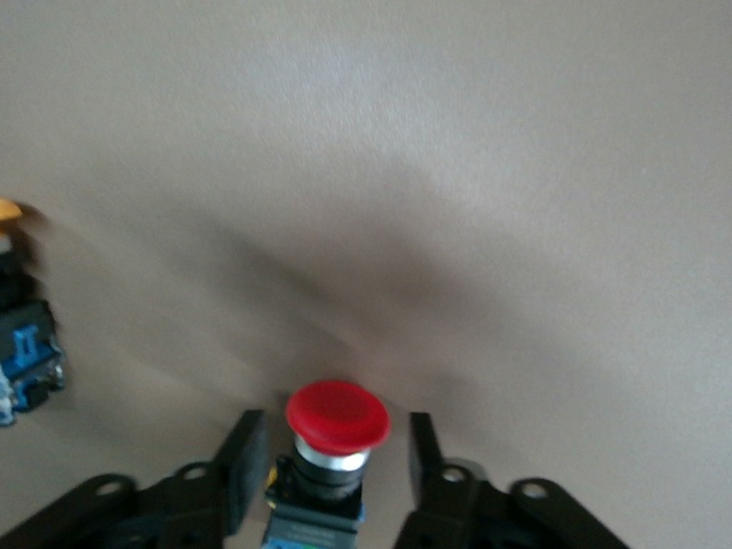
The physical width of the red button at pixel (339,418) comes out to 0.039 m.
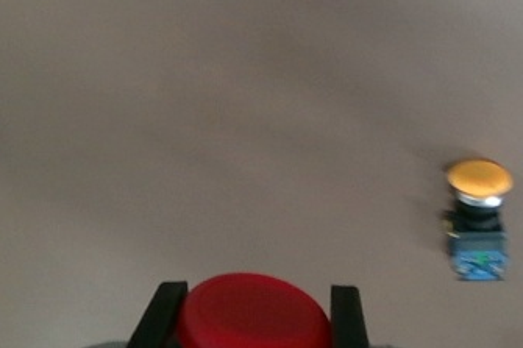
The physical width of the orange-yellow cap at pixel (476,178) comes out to 0.042 m.
